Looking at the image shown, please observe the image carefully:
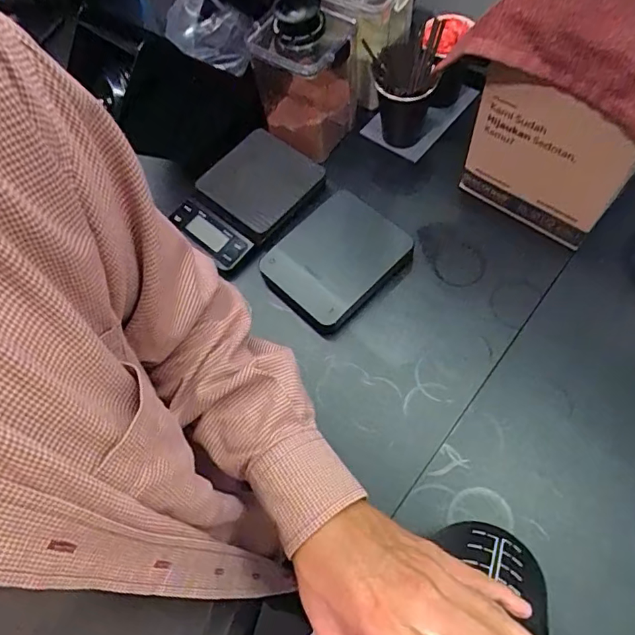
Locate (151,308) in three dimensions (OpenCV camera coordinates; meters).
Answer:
(-0.105, -0.006, 0.315)

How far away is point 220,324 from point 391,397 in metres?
0.248

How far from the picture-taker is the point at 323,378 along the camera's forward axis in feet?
1.904

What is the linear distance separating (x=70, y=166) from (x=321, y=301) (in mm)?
392

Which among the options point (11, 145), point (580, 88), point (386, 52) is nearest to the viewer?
point (11, 145)

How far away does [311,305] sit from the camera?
0.583 meters

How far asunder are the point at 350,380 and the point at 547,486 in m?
0.228

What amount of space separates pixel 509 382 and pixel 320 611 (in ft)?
1.107

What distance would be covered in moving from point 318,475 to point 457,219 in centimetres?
42.3

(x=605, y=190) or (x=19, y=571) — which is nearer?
(x=19, y=571)

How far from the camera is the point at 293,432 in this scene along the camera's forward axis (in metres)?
0.351

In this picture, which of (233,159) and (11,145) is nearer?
(11,145)

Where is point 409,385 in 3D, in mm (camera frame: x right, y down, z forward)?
(103, 76, 557)

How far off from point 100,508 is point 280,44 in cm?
52.5

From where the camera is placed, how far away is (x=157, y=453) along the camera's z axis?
0.254 meters

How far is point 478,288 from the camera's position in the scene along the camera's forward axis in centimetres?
59.9

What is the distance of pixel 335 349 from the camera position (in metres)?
0.588

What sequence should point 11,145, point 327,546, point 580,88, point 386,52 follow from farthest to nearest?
point 386,52 > point 580,88 > point 327,546 > point 11,145

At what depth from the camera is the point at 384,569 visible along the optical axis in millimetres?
290

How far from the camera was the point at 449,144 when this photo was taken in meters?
0.704

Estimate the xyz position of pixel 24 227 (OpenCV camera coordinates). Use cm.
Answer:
(-11.2, -3.4, 19.0)

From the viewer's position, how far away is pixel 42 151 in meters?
0.193

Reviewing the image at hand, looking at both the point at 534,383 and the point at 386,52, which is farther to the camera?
the point at 386,52
